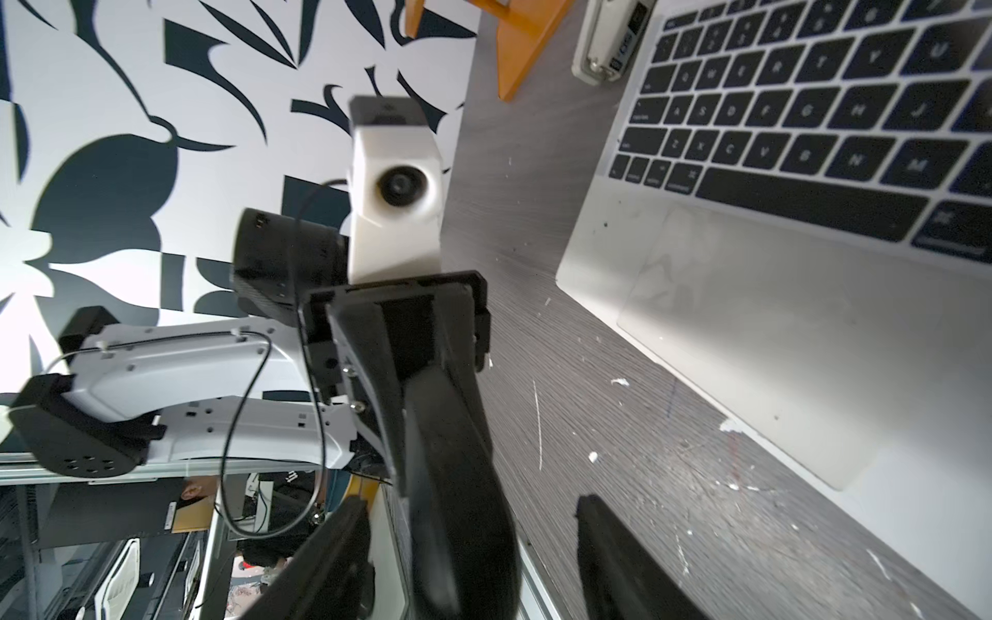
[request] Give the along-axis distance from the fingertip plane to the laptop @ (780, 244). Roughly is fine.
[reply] 10 cm.
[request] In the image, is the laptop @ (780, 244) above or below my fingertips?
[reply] Above.
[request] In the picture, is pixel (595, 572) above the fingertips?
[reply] No.
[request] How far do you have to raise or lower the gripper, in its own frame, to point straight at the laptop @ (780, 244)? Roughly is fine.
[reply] 4 cm up.
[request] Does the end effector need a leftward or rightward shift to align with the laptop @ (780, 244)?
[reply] Right.
